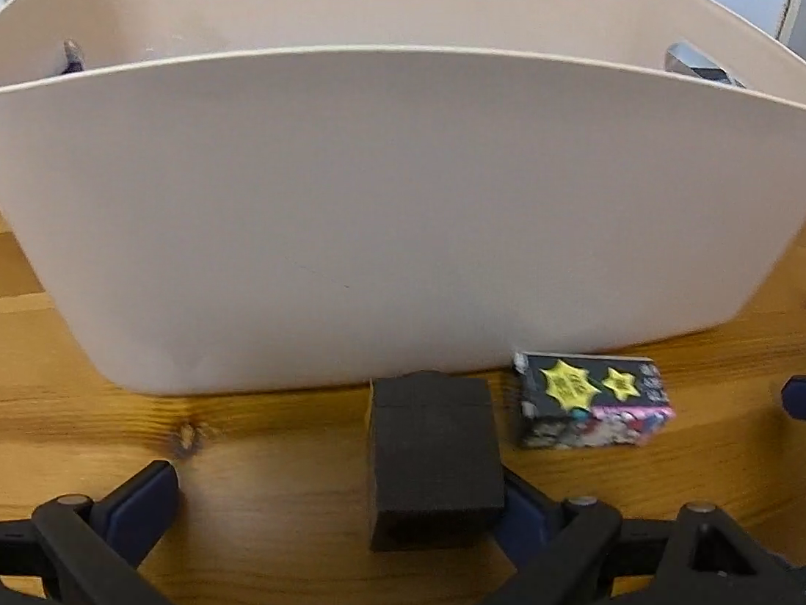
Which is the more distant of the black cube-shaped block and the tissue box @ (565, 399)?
the tissue box
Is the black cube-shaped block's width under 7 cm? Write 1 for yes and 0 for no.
1
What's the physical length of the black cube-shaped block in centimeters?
4.6 cm
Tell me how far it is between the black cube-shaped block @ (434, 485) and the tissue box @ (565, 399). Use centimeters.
5.7 cm
